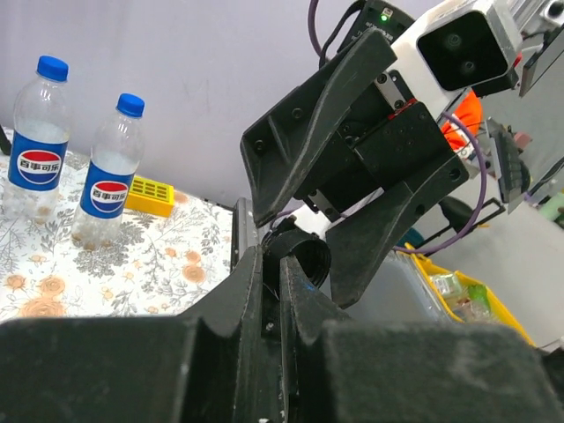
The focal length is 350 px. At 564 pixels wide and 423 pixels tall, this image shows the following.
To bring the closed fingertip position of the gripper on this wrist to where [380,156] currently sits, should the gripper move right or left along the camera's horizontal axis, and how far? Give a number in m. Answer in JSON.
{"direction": "right", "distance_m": 0.069}

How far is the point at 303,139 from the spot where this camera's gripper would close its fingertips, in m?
0.065

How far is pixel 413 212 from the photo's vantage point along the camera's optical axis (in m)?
0.211

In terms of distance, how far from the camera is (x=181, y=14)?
612mm

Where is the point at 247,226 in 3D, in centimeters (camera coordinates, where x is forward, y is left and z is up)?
(76.7, 6.2, -2.5)

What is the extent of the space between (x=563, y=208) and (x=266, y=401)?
9.214 feet

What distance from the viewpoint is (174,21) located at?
617mm

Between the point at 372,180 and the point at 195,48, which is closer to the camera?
the point at 372,180

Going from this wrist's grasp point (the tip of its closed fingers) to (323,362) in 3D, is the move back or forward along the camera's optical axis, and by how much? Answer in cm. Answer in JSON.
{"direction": "back", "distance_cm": 10.9}

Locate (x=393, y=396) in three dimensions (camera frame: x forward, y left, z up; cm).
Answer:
(2.9, -1.0, -1.6)

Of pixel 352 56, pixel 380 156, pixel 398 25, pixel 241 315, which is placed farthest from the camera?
pixel 398 25

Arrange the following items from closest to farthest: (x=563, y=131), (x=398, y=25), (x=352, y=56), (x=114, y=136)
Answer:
(x=352, y=56) → (x=398, y=25) → (x=114, y=136) → (x=563, y=131)

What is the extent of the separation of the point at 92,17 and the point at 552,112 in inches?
129.92

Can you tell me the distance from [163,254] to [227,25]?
42.7cm

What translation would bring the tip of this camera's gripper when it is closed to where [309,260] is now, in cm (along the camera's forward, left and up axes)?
(-0.4, -1.6, -0.1)

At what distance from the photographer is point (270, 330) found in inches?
21.25

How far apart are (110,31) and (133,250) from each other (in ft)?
1.310

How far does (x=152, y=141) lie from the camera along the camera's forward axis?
732mm

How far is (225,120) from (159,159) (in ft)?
0.552

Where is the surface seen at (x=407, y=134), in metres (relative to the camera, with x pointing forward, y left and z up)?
(0.217, -0.084, 0.051)

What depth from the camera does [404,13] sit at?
24.8 cm

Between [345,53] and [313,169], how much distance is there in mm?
73

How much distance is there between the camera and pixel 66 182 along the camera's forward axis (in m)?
0.602

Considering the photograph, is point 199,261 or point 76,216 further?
point 199,261

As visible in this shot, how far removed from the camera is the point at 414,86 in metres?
0.223

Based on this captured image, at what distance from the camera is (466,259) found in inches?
108.55

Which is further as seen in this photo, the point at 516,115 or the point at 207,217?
the point at 516,115
